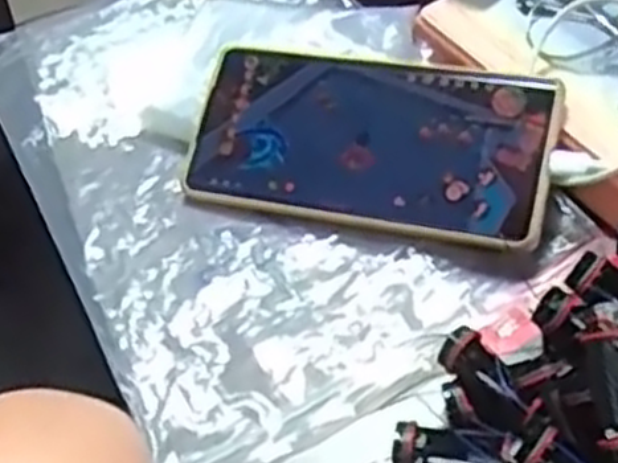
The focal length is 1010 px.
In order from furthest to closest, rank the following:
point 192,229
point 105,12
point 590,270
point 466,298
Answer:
1. point 105,12
2. point 192,229
3. point 466,298
4. point 590,270

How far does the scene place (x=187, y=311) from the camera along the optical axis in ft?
1.40

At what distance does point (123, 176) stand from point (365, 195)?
0.404ft

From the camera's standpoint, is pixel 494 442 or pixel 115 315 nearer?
pixel 494 442

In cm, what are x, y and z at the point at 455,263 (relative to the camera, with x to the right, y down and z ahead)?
(6.1, 1.3, 41.8)

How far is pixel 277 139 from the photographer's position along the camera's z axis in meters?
0.45

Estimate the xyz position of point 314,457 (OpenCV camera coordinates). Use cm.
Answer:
(0.2, 8.2, 37.9)

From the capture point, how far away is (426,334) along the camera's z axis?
1.313ft

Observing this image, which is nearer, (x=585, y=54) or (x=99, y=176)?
(x=585, y=54)

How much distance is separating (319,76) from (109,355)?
0.15m

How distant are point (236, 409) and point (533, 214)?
139 millimetres

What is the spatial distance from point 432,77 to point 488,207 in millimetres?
65

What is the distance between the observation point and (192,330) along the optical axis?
41.9 centimetres

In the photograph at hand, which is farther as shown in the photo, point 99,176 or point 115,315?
point 99,176

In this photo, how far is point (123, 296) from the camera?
1.424 ft

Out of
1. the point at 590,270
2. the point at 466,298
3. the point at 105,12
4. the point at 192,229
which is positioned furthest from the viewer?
the point at 105,12

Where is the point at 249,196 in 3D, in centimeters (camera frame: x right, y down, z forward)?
(-2.6, -1.6, 45.2)

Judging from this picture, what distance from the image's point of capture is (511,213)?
0.41m

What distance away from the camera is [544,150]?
409mm

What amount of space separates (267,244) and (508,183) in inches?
4.21

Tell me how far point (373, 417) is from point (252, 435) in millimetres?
46

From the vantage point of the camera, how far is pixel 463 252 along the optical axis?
416 mm

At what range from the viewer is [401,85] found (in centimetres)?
43.8
